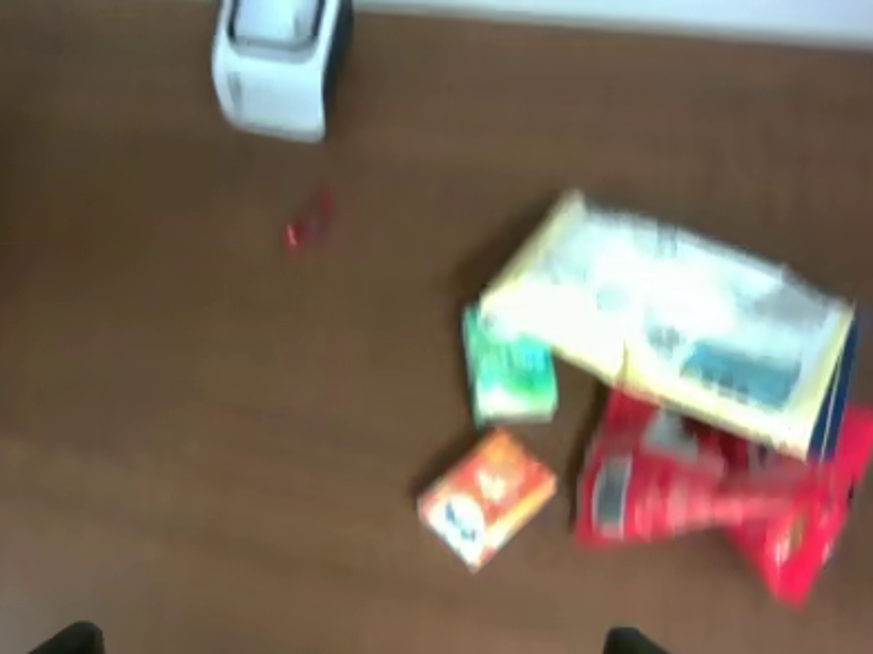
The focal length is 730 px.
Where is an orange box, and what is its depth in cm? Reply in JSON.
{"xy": [491, 492], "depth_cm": 45.2}
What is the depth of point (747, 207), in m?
0.526
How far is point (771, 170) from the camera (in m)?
0.532
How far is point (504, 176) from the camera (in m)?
0.558
